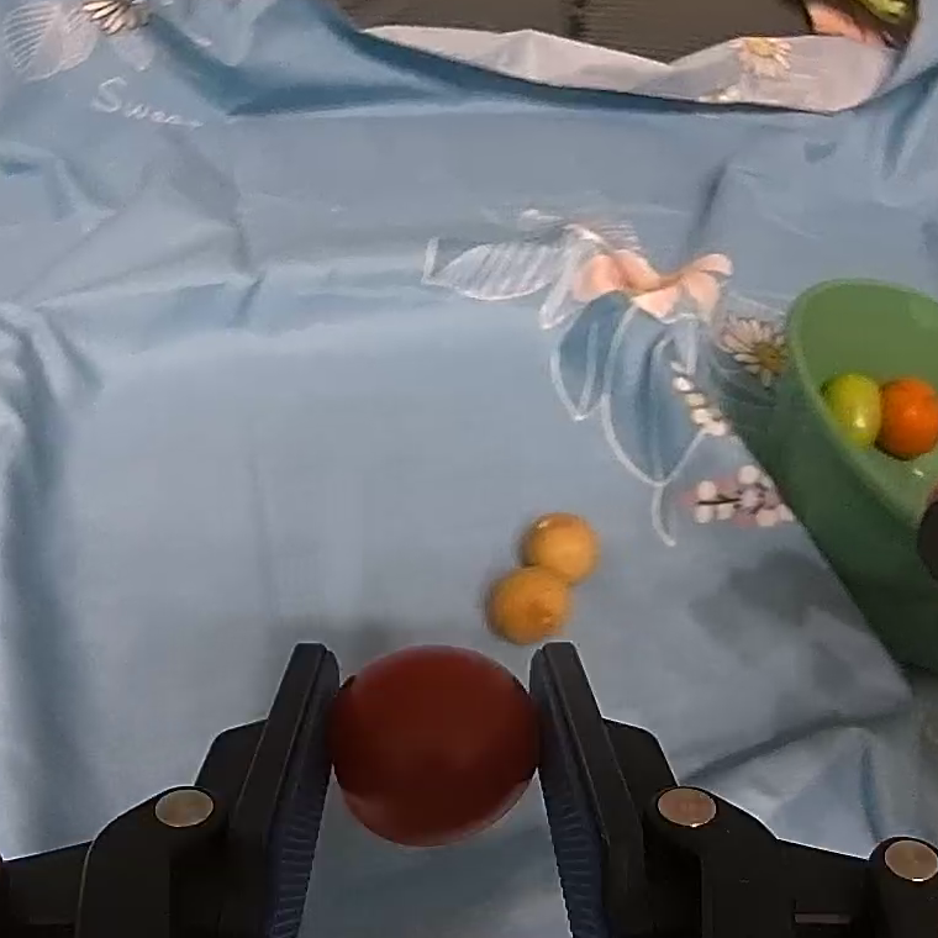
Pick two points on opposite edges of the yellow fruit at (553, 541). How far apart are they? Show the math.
Physical size ≈ 2.7 cm
Endpoints: (527, 530), (596, 559)
Size in pixels = √((596 - 527)² + (559 - 530)²) = 75 px
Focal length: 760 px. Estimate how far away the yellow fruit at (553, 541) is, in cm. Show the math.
Distance = focal length · physical size / size in pixels = 760 · 2.7 / 75 = 27.4 cm
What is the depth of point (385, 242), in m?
0.363
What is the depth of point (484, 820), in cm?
10.1
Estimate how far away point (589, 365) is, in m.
0.353
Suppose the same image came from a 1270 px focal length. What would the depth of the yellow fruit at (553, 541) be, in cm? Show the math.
Distance = focal length · physical size / size in pixels = 1270 · 2.7 / 75 = 45.7 cm
